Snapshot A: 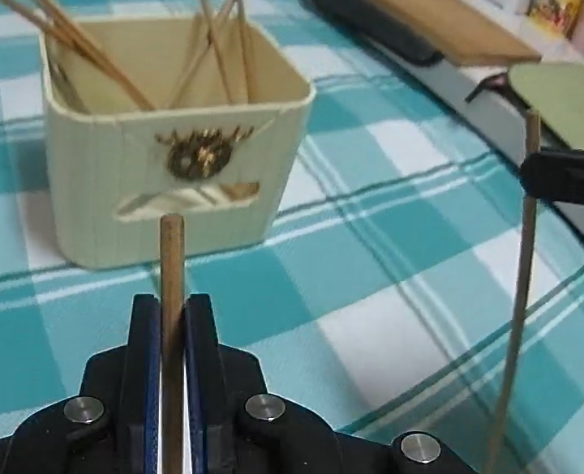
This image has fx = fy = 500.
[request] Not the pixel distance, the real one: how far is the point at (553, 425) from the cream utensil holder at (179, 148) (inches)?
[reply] 13.1
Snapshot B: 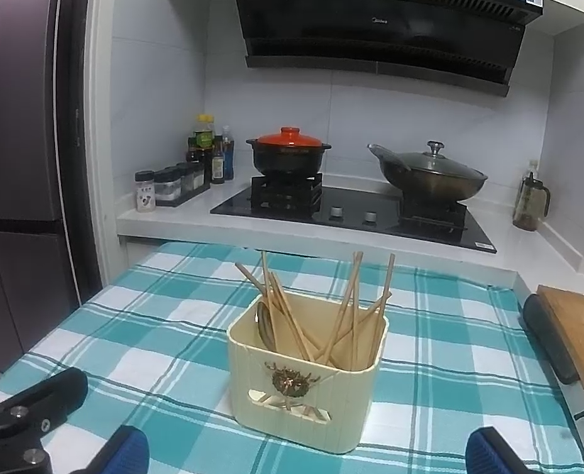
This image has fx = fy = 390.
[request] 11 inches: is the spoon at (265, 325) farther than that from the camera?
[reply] Yes
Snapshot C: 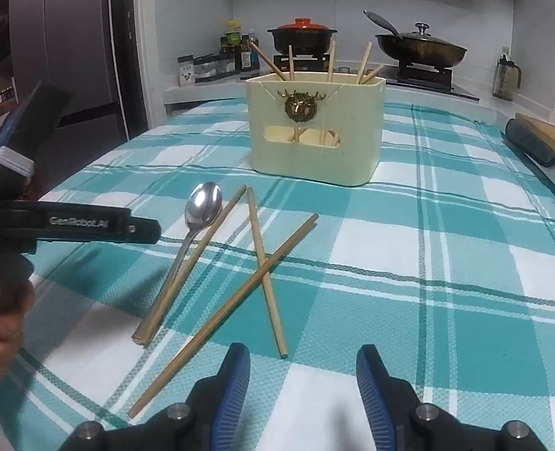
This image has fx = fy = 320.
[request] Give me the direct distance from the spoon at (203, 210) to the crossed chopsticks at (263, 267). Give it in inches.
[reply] 4.1
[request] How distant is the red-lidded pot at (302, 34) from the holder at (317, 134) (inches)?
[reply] 31.8
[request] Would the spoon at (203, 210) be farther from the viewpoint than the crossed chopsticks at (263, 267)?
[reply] Yes
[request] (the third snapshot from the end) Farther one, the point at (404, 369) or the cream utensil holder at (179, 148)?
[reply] point at (404, 369)
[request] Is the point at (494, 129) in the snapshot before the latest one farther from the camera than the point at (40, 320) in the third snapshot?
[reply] Yes
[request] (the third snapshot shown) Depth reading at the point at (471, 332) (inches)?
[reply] 7.0
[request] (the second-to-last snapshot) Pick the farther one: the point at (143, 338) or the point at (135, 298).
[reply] point at (135, 298)
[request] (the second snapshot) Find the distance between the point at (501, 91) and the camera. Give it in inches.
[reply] 42.9
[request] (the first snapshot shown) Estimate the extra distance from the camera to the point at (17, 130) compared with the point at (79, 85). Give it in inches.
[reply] 3.1
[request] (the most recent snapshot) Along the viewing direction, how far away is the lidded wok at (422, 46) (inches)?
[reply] 31.1
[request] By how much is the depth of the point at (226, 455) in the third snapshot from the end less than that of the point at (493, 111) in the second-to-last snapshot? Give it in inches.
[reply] 43.5
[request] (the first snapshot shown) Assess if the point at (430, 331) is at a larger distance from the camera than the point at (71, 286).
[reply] Yes
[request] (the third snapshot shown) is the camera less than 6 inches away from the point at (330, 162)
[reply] No
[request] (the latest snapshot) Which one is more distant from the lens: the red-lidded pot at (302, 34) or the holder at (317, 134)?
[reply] red-lidded pot
